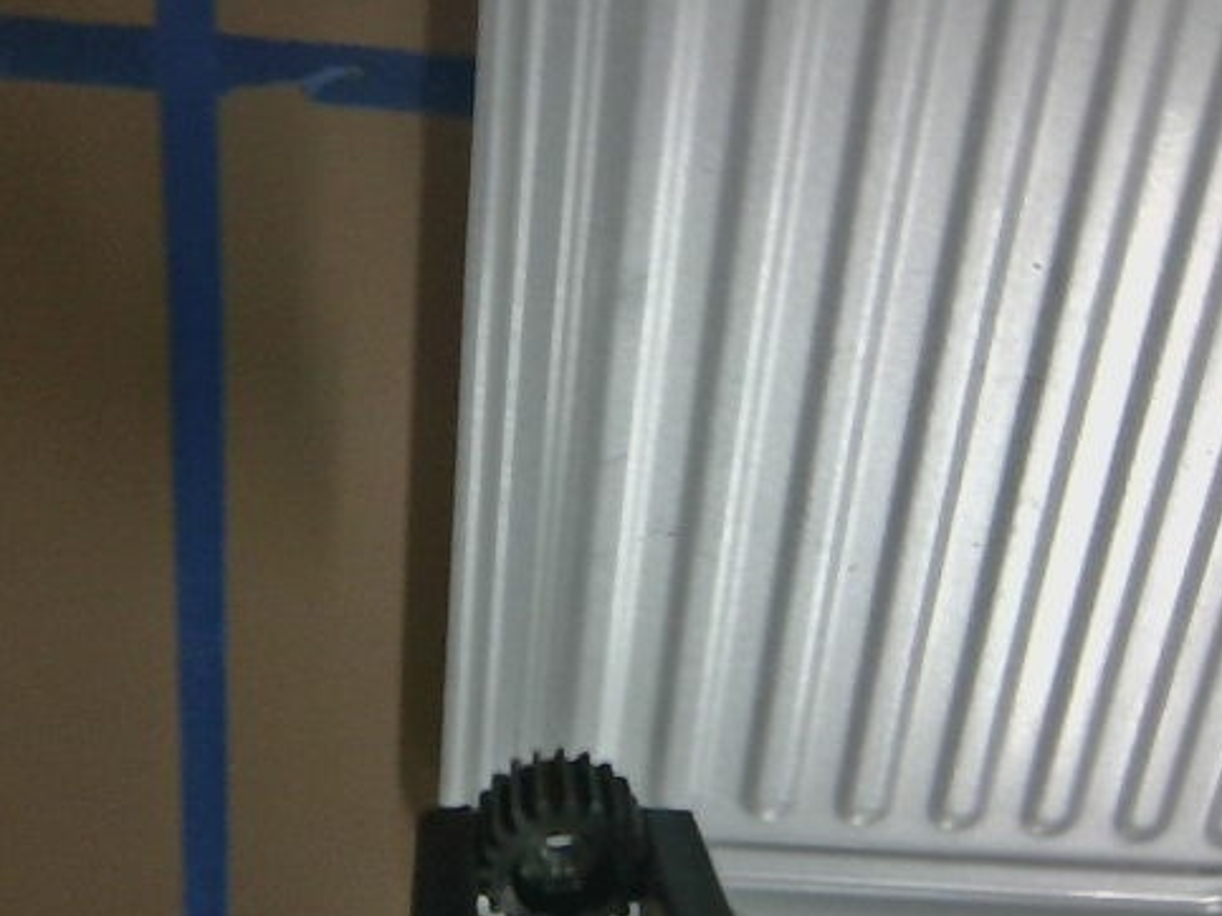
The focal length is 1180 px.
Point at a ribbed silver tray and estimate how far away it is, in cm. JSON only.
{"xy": [866, 416], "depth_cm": 22.0}
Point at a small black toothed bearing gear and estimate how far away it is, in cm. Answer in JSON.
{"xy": [557, 821], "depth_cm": 14.5}
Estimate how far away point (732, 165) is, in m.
0.20
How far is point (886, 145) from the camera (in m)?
0.20
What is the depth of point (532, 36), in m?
0.20
